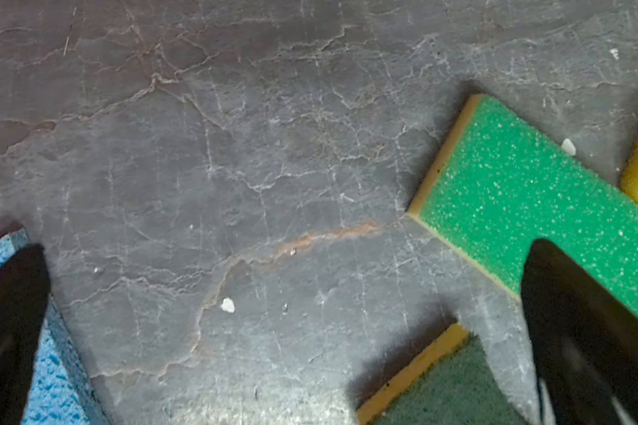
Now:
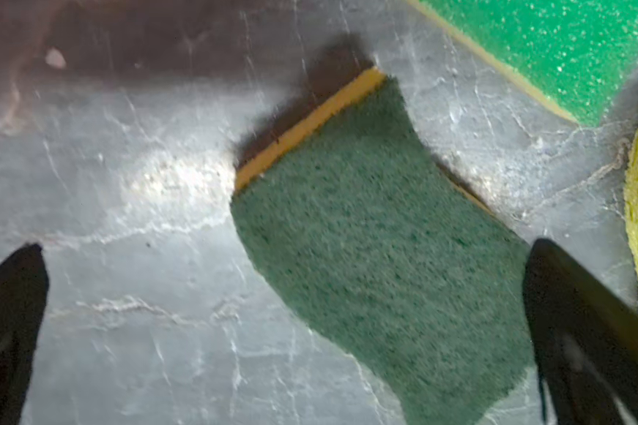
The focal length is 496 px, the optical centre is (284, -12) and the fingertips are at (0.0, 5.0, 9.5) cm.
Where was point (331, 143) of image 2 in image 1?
[434, 388]
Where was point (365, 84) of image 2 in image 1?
[454, 338]
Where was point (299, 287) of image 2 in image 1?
out of view
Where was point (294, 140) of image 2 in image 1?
[403, 384]
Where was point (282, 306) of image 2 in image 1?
out of view
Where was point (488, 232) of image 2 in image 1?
out of view
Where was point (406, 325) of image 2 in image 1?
out of view
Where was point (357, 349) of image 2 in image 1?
out of view
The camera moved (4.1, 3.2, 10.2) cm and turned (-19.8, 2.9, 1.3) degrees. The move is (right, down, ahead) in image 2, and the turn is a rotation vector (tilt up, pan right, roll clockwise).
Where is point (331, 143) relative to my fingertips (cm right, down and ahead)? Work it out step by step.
Same point in image 1: (434, 388)
Lens distortion: small
Corrected for the turn = (434, 388) rotated by (19.8, -2.9, -1.3) degrees = (389, 154)
Parallax in x = 389 - 331 = 58 px
Pixels from centre = 389 - 284 = 105 px
Depth = (focal length * move right - pixels from centre * move ahead) / parallax = (496 * 4.1 - 105 * 10.2) / 58 = (2033.6 - 1071) / 58 = 962.6 / 58 = 16.6 cm
Right of the camera ~ 1.6 cm
Down from the camera ~ 4.8 cm
From the fingertips = (right, down, depth) - fingertips = (1.6, 4.8, 16.6) - (0.0, 5.0, 9.5) = (1.6, -0.2, 7.1) cm
If I closed now, would that point be between the fingertips? no
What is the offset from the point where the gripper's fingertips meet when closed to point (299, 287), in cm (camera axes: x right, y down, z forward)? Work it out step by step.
Same point in image 1: out of view, so can't triangulate
Estimated depth ~ 15.8 cm
Right of the camera ~ 0.5 cm
Down from the camera ~ 8.9 cm
From the fingertips = (right, down, depth) - fingertips = (0.5, 8.9, 15.8) - (0.0, 5.0, 9.5) = (0.5, 3.9, 6.3) cm
If I closed now, would that point be between the fingertips? no
